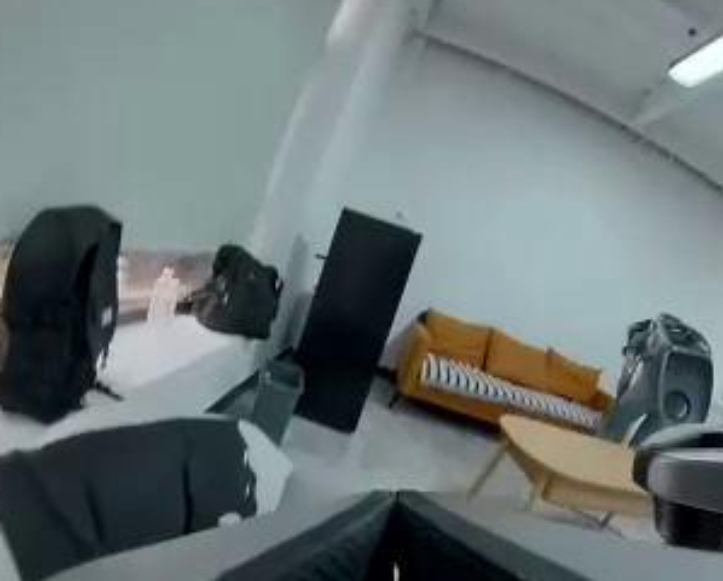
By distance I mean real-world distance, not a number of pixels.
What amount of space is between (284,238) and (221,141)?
0.678 metres

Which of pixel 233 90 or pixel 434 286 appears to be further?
pixel 434 286

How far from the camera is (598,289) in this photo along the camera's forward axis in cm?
265.5

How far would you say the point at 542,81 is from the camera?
2501mm

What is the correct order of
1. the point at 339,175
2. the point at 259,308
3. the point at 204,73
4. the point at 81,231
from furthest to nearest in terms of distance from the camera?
the point at 339,175 → the point at 259,308 → the point at 204,73 → the point at 81,231

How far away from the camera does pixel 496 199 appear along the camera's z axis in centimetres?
269.8

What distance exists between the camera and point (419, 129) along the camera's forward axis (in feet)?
8.924

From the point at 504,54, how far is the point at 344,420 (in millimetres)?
2911

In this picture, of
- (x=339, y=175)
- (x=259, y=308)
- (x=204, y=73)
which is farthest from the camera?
(x=339, y=175)

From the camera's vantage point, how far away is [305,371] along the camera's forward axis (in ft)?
6.056

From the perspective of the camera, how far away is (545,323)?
272.4 cm

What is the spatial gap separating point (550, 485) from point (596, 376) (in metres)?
2.018

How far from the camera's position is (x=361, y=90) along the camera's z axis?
1.944 metres

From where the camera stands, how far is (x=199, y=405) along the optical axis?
1.309 meters

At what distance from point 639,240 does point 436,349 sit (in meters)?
1.995

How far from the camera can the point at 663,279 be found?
2.577 meters

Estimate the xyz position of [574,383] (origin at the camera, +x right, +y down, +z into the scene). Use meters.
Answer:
(1.677, 0.727, 2.546)

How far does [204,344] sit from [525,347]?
90.76 inches

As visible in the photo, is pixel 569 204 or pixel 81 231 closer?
pixel 81 231

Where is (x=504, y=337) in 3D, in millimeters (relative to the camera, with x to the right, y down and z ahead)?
(1087, 356, 2638)

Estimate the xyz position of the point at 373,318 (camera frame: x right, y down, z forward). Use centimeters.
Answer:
(5.8, 13.6, 178.2)

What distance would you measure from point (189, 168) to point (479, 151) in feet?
7.403

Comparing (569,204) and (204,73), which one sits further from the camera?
(569,204)
